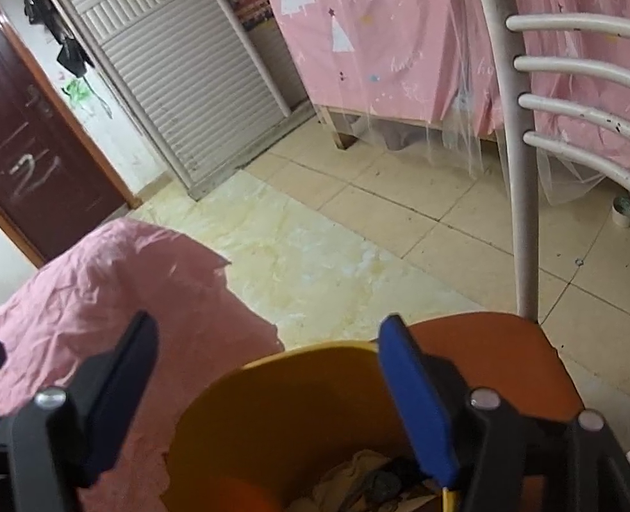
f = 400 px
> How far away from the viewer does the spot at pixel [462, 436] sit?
roughly 73 mm
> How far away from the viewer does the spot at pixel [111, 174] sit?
roughly 2375 mm
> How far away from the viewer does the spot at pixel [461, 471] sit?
roughly 65 mm
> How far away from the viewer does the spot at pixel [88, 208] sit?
roughly 2407 mm
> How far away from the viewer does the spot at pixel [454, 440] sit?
roughly 72 mm
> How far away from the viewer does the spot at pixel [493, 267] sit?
roughly 1056 mm
